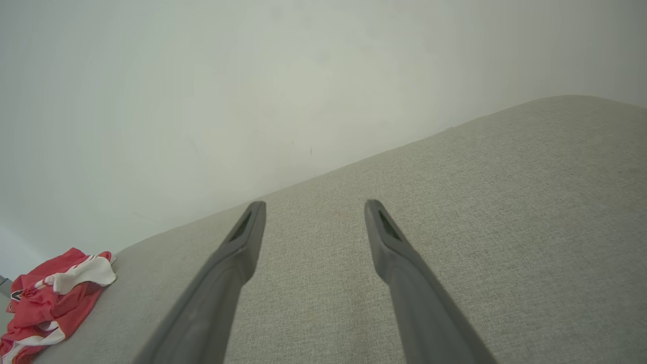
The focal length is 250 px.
The distance between the camera and the garment at (x=53, y=295) comes out to 35.0 centimeters.
In camera coordinates, the surface at (x=245, y=140) has a depth of 60.3 centimeters.
The distance between the lens and the surface at (x=452, y=262) is 20.6 centimeters.
Measured in 3D, the distance from the surface at (x=452, y=262) to the garment at (x=53, y=295) is 54.2 centimeters.
In terms of distance to the camera, between the surface at (x=333, y=303) and the surface at (x=231, y=31) the larger belongs to the surface at (x=231, y=31).
Comparing the surface at (x=198, y=344) with the surface at (x=84, y=94), the object at greater depth is the surface at (x=84, y=94).
The range from the camera to the surface at (x=377, y=70) is 50.8 centimeters.
